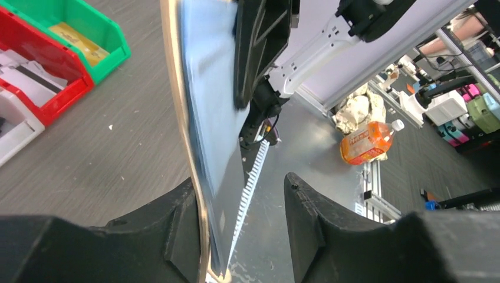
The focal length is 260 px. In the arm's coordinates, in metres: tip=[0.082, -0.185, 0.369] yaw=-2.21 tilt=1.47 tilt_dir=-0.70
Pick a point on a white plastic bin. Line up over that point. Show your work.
White plastic bin: at (23, 127)
Spot straight below the gripper: (132, 259)
Offset right in the picture: about -0.201 m
Offset up in the picture: about 0.158 m
Picture right, in the arm's axes = (cos(yaw), sin(yaw)) = (cos(-2.21), sin(-2.21)) = (-0.597, -0.803)
Picture up, in the arm's axes = (-sin(yaw), cos(yaw)) = (0.803, -0.597)
Move = offset right * picture right + offset up * picture up = -0.201 * (-0.597, -0.803) + 0.158 * (0.803, -0.597) = (0.247, 0.067) m
New position = tip + move = (0.082, -0.185) + (0.247, 0.067) = (0.329, -0.118) m
Length of the move = sqrt(0.247^2 + 0.067^2) = 0.256 m
Lined up to begin with (within 0.02 m)? 0.256 >= 0.02, so no
